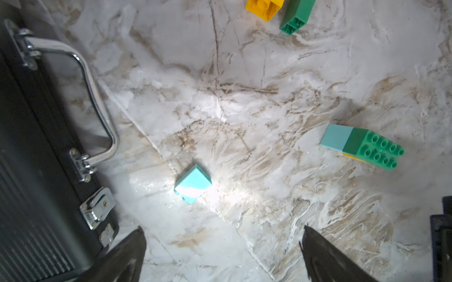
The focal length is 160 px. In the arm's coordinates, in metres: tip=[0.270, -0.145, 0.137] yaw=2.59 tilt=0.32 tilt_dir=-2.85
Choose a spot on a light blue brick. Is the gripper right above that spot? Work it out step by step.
Light blue brick: pixel (193, 182)
Going straight down, the gripper lands at: (203, 163)
Offset right in the picture ≈ -0.015 m
Offset up in the picture ≈ -0.018 m
Picture right, in the arm's axes = (cos(yaw), sin(yaw)) = (cos(2.59), sin(2.59)) = (-0.852, 0.524)
Picture up, in the arm's axes = (-sin(yaw), cos(yaw)) = (-0.524, -0.852)
Move = offset right × picture right + offset up × picture up = -0.015 × (-0.852, 0.524) + (-0.018) × (-0.524, -0.852) = (0.022, 0.007) m
New position = tip + move = (0.270, -0.145) + (0.022, 0.007) = (0.292, -0.138) m
Length of the move = √(0.022² + 0.007²) = 0.023 m
Lined up (within 0.02 m)? 0.023 ≥ 0.02, so no
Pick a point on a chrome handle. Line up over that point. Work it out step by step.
Chrome handle: pixel (98, 102)
Going straight down, the gripper lands at: (203, 163)
Offset right in the picture ≈ -0.114 m
Offset up in the picture ≈ 0.077 m
Picture right, in the arm's axes = (cos(yaw), sin(yaw)) = (cos(2.59), sin(2.59)) = (-0.852, 0.524)
Picture up, in the arm's axes = (-sin(yaw), cos(yaw)) = (-0.524, -0.852)
Move = offset right × picture right + offset up × picture up = -0.114 × (-0.852, 0.524) + 0.077 × (-0.524, -0.852) = (0.057, -0.125) m
New position = tip + move = (0.270, -0.145) + (0.057, -0.125) = (0.327, -0.270) m
Length of the move = √(0.057² + (-0.125)²) = 0.137 m
Lined up before moving (within 0.02 m)? 0.137 ≥ 0.02, so no
